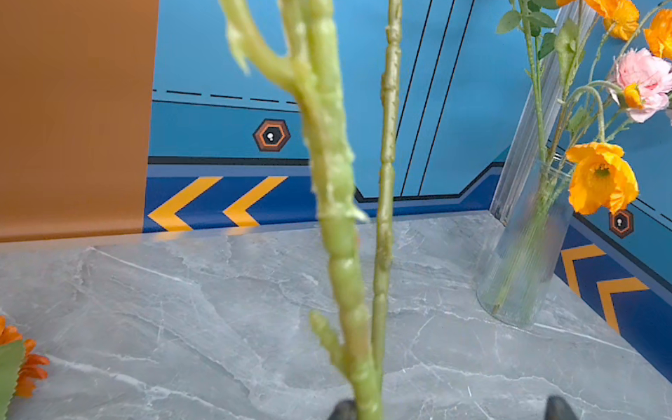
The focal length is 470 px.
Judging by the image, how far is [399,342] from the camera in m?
0.533

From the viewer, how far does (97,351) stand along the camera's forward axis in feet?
1.569

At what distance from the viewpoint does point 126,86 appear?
0.559m

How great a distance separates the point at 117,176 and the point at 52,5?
179 mm

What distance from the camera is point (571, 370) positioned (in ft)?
1.753

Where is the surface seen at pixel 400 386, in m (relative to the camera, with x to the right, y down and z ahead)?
(0.068, 0.162, 0.484)

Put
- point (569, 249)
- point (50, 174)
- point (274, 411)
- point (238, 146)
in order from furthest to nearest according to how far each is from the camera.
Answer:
1. point (569, 249)
2. point (238, 146)
3. point (50, 174)
4. point (274, 411)

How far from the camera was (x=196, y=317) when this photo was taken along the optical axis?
20.66 inches

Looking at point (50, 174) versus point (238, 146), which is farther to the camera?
point (238, 146)

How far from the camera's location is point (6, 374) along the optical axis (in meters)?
0.392

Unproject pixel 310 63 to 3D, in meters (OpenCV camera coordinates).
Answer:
(-0.004, -0.023, 0.081)

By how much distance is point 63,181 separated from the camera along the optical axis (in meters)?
0.592

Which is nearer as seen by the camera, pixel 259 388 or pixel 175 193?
pixel 259 388

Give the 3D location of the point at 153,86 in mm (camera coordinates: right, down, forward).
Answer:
(-189, -130, 568)

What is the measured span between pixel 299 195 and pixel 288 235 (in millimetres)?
69

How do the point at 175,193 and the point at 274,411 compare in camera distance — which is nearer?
the point at 274,411

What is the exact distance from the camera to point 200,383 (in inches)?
18.23

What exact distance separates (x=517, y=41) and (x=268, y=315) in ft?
1.753

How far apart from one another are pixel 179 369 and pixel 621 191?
39.4 cm

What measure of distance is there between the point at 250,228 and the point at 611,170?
0.479m

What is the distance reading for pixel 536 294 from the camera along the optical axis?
1.871ft

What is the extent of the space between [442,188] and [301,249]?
11.39 inches

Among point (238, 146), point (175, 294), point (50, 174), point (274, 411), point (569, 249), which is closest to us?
point (274, 411)
